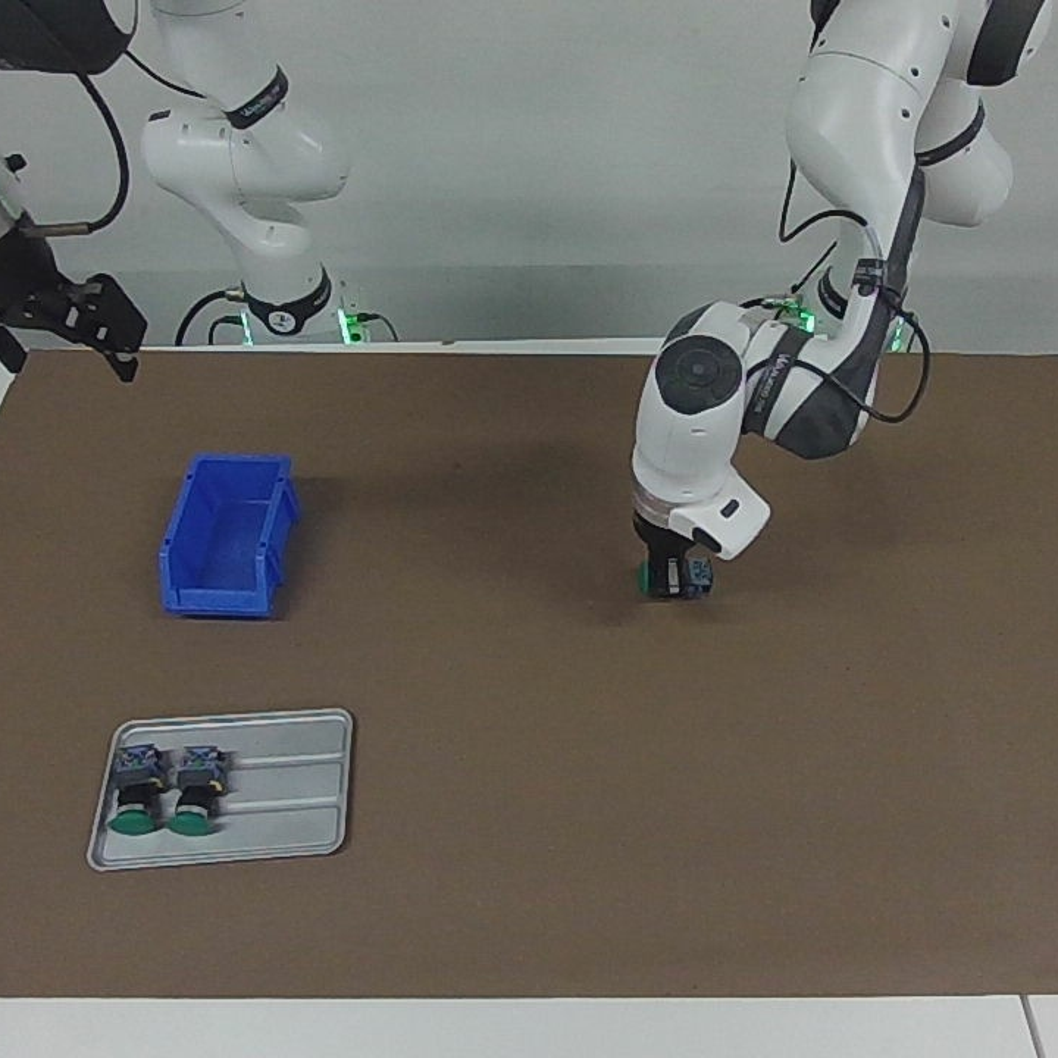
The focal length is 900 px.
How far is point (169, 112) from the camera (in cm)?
108.1
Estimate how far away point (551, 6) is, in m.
1.47
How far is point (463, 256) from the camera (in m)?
1.85
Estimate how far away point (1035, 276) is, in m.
1.96
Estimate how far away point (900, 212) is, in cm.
74.8
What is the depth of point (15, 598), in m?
1.00
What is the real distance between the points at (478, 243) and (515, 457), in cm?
85.9
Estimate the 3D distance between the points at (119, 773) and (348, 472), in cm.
42.4
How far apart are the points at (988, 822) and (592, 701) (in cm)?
40.1
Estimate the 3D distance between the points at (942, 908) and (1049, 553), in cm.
45.4
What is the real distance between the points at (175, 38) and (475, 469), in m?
0.57
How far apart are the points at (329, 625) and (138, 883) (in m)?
0.30
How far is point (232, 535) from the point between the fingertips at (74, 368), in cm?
35.5
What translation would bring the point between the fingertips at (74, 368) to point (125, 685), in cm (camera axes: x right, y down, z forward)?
-6.6, 29.3, 21.7
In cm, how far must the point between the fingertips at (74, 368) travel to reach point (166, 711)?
37.2
